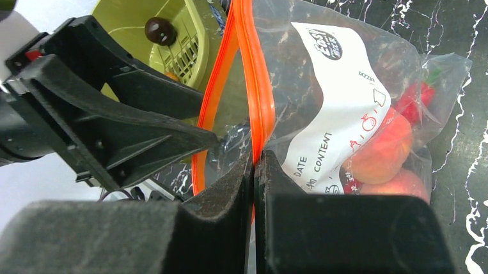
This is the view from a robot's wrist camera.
- In this image, is the bag at (326, 93) less than 0.1 m from the tips of the fingers? (yes/no)
= Yes.
- how much do we shift the wrist sideways to center the fingers on the fruit at (401, 186)
Answer in m. Leave out the unit. Count right as positive.
= +0.152
- distance camera the fruit at (401, 186)
Answer in m. Leave out the unit.
= 0.301
